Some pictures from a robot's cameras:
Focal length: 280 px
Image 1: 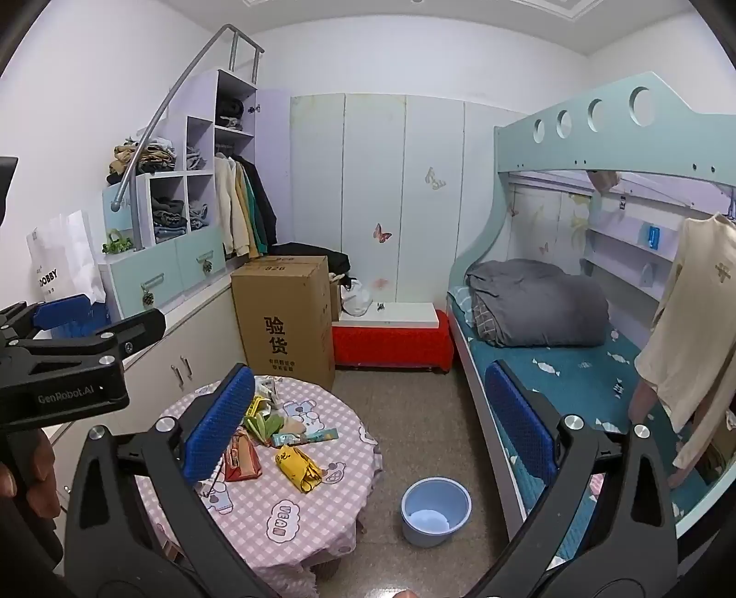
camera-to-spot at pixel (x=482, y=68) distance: 144.9cm
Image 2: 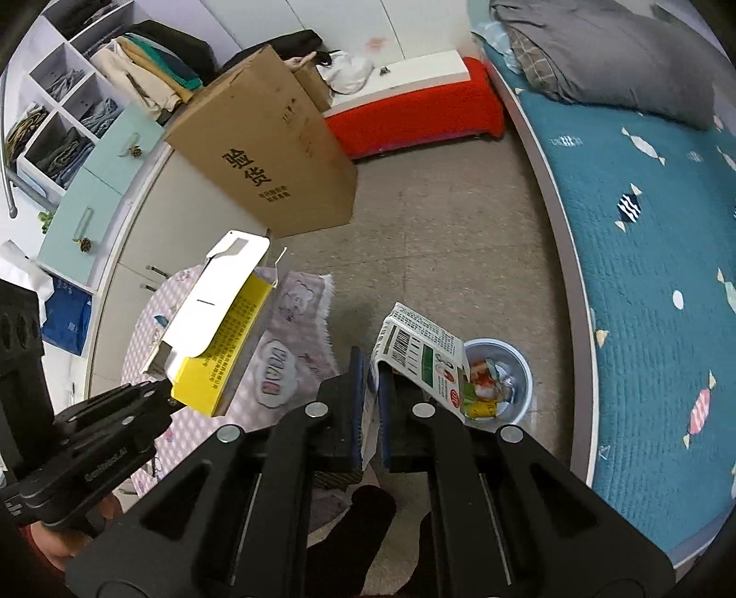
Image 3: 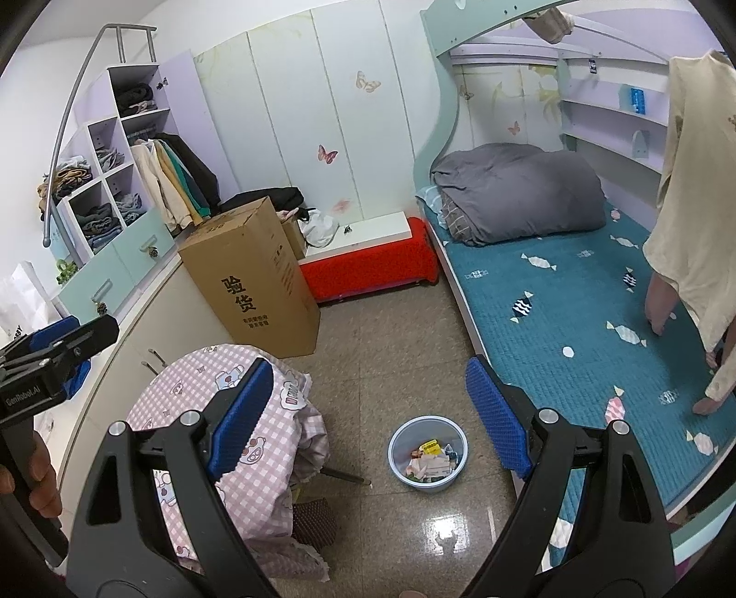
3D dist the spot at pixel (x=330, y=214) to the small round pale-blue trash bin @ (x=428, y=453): 151.1cm
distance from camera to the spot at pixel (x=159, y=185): 109.5cm
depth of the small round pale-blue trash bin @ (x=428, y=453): 87.0cm
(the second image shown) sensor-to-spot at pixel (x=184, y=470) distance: 4.8cm
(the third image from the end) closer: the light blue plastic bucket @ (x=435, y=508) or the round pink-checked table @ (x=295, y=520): the round pink-checked table
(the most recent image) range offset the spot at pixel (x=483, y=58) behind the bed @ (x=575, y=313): 41.2cm
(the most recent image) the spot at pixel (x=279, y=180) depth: 166.9cm
